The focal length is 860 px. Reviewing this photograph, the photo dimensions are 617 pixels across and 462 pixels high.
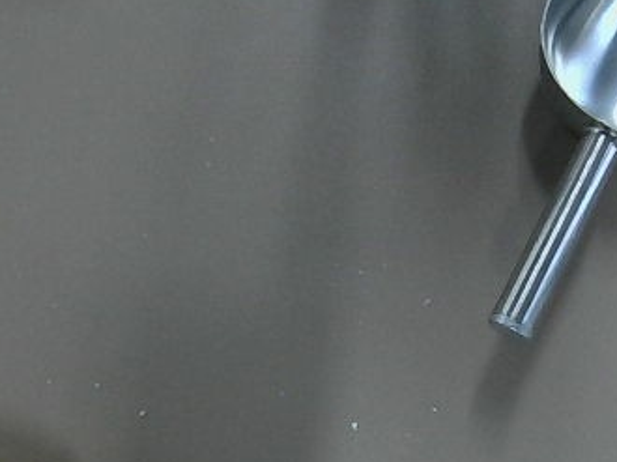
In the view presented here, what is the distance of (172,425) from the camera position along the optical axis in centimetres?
39.9

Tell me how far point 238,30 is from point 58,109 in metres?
0.093

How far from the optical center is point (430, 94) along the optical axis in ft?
1.363

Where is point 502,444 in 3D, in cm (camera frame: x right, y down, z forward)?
(8.8, 9.7, 38.2)

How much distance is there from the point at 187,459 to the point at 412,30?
22.8cm

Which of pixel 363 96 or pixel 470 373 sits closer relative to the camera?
pixel 470 373

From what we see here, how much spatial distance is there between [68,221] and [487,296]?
0.200 meters

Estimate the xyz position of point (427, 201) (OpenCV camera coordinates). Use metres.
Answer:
(0.056, -0.014, 0.406)

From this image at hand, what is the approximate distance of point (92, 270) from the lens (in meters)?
0.417

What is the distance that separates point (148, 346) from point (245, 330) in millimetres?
46

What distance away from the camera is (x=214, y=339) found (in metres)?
0.405

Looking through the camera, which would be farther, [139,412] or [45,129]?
[45,129]

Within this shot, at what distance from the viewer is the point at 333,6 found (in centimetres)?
42.8

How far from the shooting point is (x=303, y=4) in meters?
0.430

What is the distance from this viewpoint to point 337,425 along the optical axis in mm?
392

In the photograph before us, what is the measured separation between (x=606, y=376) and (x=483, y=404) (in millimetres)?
58

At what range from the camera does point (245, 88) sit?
0.425 m

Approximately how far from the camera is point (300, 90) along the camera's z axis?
0.422 metres

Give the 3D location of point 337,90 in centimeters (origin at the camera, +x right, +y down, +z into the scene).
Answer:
(1.4, -6.7, 42.1)

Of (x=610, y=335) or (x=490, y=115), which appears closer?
(x=610, y=335)

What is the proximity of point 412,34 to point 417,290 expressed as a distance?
12.4 cm
